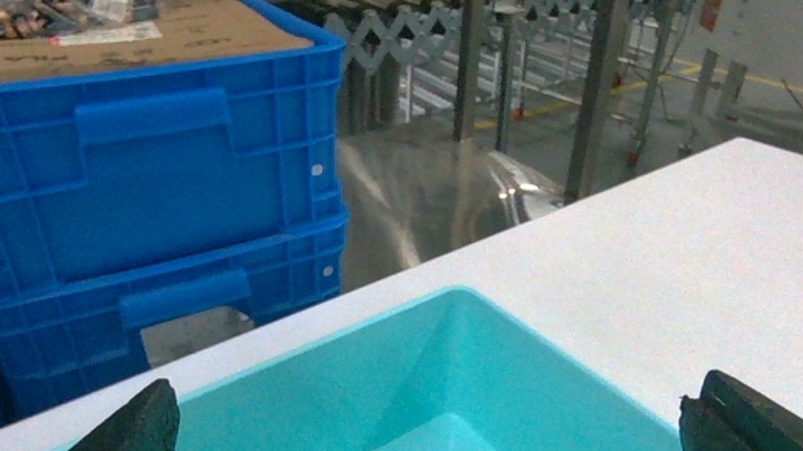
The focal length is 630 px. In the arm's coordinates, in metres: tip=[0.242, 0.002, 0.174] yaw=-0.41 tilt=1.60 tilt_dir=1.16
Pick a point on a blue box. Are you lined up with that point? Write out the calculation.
Blue box: pixel (524, 355)
Where the gripper would land if it went straight down: below the image
Error right in the image: about 0.068 m
Error up in the image: about 0.199 m
Image right, in the arm's axes = (cos(yaw), sin(yaw)) = (cos(-0.41), sin(-0.41)) = (0.917, -0.399)
Image up, in the arm's axes = (-sin(yaw), cos(yaw)) = (0.399, 0.917)
Move = error right * image right + error up * image up = 0.068 * (0.917, -0.399) + 0.199 * (0.399, 0.917) = (0.142, 0.155) m
Goal = tip + move = (0.242, 0.002) + (0.142, 0.155) = (0.384, 0.157) m
Length of the move = sqrt(0.142^2 + 0.155^2) = 0.210 m
Lined up (within 0.02 m)? 0.210 >= 0.02, so no
